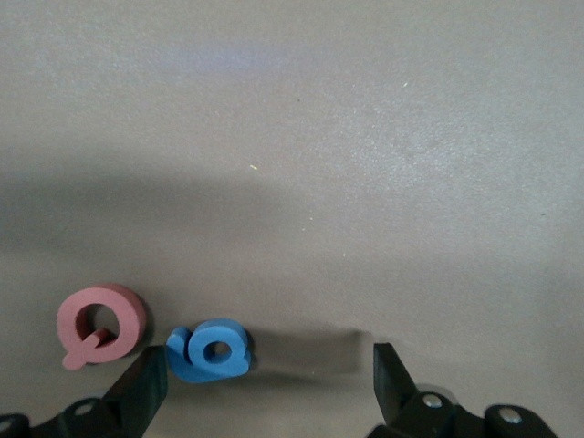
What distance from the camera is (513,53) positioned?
14.6 centimetres

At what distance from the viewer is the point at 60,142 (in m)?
0.14

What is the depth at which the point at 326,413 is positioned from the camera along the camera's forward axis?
0.16 m

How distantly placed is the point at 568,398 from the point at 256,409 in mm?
148

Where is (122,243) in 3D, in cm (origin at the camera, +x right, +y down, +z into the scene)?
(-7.1, 0.9, 14.6)

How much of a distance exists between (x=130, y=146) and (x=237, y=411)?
0.12m

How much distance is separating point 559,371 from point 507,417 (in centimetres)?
10.1

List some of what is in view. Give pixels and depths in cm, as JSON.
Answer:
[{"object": "blue letter", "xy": [209, 349], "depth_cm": 15.0}]

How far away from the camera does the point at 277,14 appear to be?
0.453 feet

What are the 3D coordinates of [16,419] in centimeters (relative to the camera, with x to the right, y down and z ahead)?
(-7.7, 5.5, 9.7)

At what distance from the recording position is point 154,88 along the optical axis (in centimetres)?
13.9

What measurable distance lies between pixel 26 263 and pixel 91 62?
8.6cm

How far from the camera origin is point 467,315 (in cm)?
15.9

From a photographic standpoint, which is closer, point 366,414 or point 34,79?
point 34,79

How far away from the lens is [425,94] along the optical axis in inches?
5.73

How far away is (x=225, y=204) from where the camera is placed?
0.15 m

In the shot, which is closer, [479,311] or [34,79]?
[34,79]
